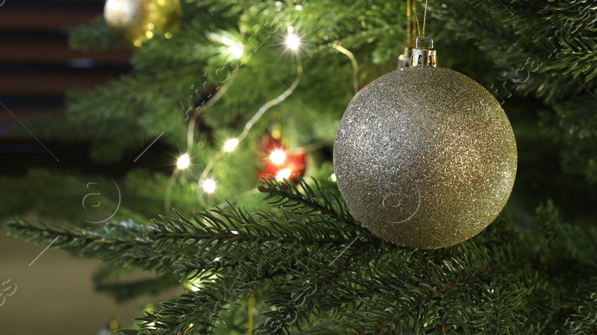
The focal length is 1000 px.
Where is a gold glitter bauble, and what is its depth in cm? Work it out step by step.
Pixel: (424, 158)
Edges: (345, 112), (506, 201)
Apparent span = sqrt((506 - 345)**2 + (201 - 112)**2) = 184 px
Real span ~ 7.7 cm
Depth = focal length * real span / apparent span = 1000 * 7.7 / 184 = 41.8 cm
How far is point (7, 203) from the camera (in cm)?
86.0
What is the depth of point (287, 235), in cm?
45.0
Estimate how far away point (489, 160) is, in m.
0.418
